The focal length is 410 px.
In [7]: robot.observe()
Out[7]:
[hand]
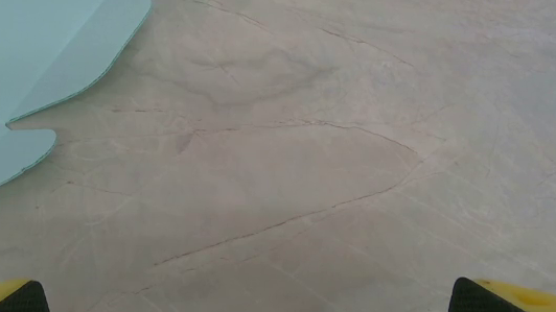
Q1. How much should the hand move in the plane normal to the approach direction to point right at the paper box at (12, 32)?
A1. Left by 11.7 cm; up by 3.5 cm.

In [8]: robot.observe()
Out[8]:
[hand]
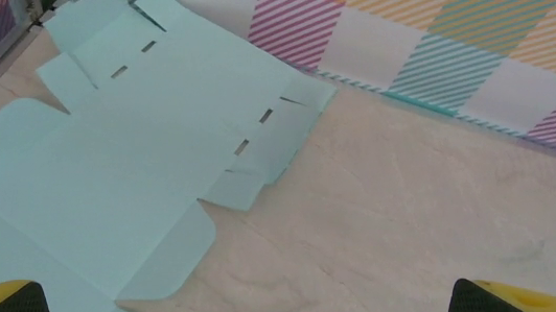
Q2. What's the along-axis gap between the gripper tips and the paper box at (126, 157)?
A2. ~25.2 cm.

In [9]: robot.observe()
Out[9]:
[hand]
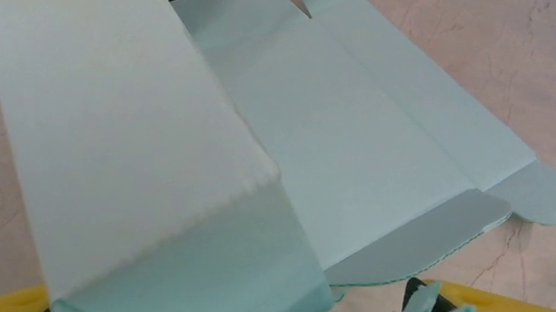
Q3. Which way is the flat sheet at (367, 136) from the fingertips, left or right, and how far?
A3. Right by 6.3 cm.

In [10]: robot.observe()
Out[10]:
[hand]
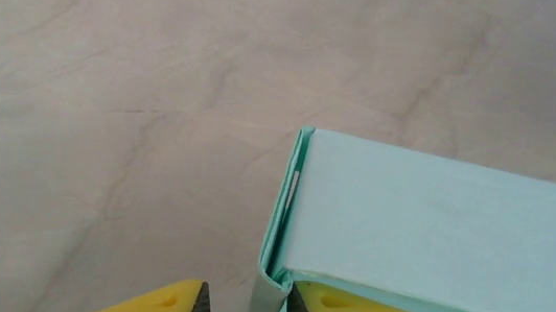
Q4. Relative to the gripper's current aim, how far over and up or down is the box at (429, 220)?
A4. Right by 3.6 cm; up by 2.3 cm.

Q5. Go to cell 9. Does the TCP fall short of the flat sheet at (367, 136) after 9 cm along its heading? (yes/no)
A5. Yes.

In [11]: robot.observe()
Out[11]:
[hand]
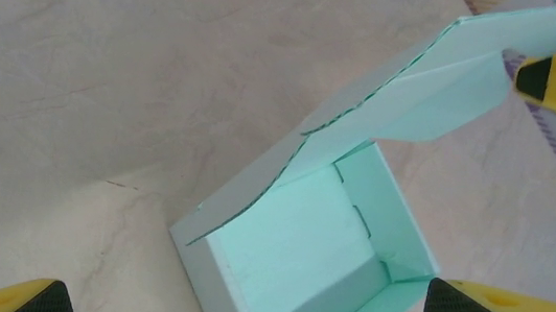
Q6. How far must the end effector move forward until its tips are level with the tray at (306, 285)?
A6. ~12.8 cm.

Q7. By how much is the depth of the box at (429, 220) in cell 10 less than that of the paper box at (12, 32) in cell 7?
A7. 12.0 cm.

